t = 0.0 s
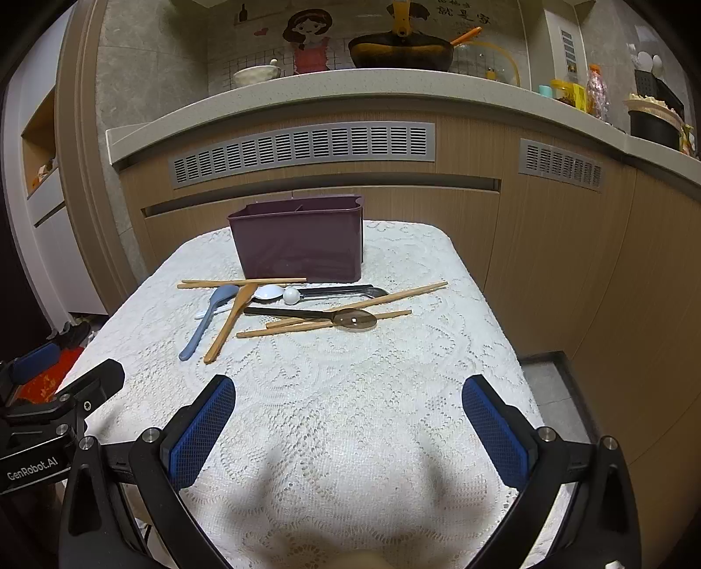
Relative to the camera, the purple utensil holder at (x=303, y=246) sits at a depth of 35.1 cm.
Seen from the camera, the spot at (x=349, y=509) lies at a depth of 14.1 cm.
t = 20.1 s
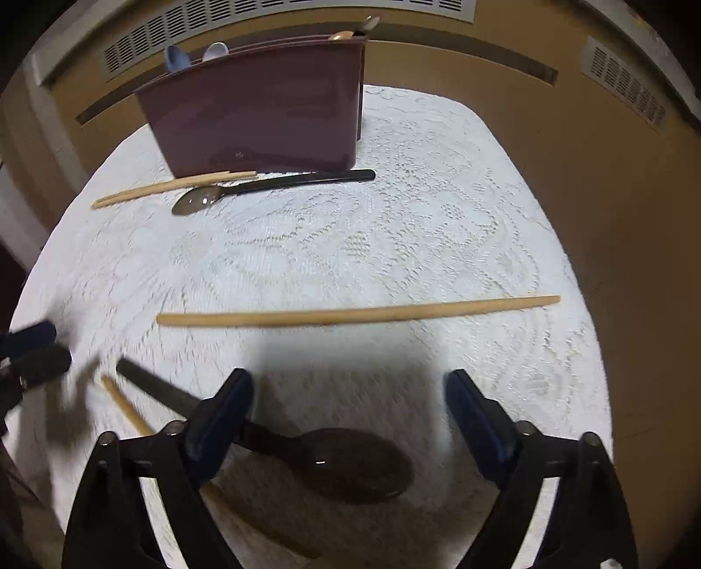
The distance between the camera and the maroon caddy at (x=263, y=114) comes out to 15.2 cm.
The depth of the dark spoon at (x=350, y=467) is 9.5 cm.
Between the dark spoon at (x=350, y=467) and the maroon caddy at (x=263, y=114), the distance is 21.6 cm.
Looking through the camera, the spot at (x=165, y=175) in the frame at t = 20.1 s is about 21.0 cm away.
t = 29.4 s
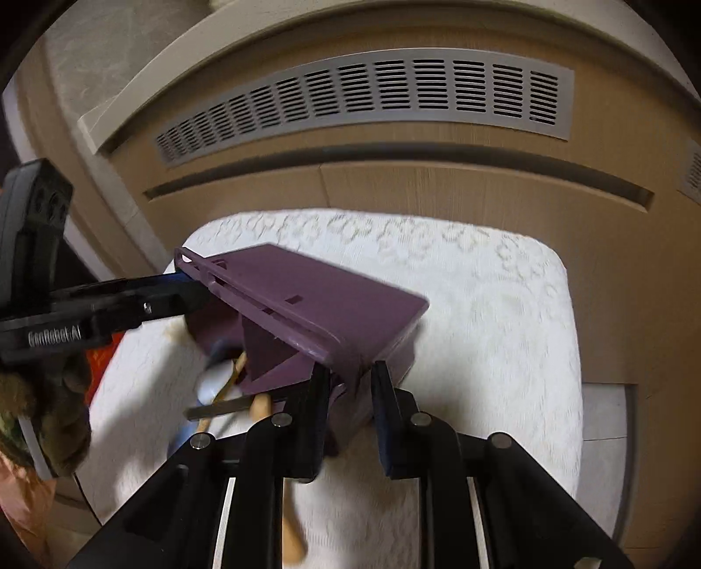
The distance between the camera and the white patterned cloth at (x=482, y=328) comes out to 22.1 cm.
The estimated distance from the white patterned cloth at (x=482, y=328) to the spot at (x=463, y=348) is 2.8 cm.
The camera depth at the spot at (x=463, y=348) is 21.5 cm.
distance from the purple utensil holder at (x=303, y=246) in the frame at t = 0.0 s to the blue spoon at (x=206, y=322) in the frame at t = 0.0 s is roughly 16.3 cm
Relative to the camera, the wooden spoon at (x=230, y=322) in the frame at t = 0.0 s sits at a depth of 30.9 cm.
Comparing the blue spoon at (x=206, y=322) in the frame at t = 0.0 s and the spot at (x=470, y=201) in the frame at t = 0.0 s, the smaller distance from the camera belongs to the blue spoon at (x=206, y=322) in the frame at t = 0.0 s.
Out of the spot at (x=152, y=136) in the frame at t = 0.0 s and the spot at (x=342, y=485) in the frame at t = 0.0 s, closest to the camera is the spot at (x=342, y=485) in the frame at t = 0.0 s.
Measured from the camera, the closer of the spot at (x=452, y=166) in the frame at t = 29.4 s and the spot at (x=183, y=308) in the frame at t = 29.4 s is the spot at (x=183, y=308) in the frame at t = 29.4 s.
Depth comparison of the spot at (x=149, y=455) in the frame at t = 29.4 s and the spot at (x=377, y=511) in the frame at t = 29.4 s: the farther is the spot at (x=149, y=455) in the frame at t = 29.4 s.
